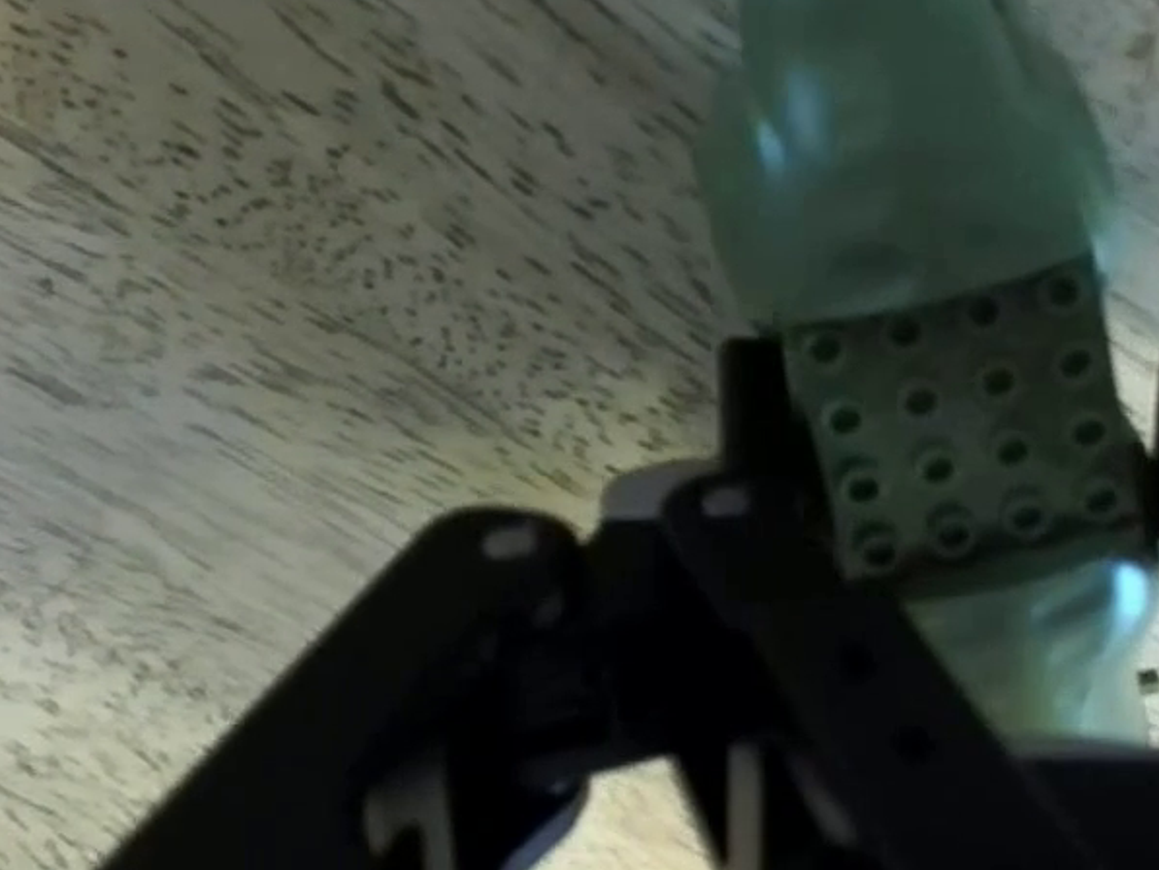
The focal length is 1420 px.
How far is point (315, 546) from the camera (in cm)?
20.5
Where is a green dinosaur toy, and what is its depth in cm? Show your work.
Position in the image: (895, 152)
Edge pixels: (716, 239), (1088, 109)
Size in the image = √((1088 − 716)² + (239 − 109)²) = 394 px
True size ≈ 4.1 cm
Distance = focal length × true size ÷ size in the image = 1420 × 4.1 ÷ 394 = 14.8 cm
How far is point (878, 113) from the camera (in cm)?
13.6
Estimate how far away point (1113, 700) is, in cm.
15.2
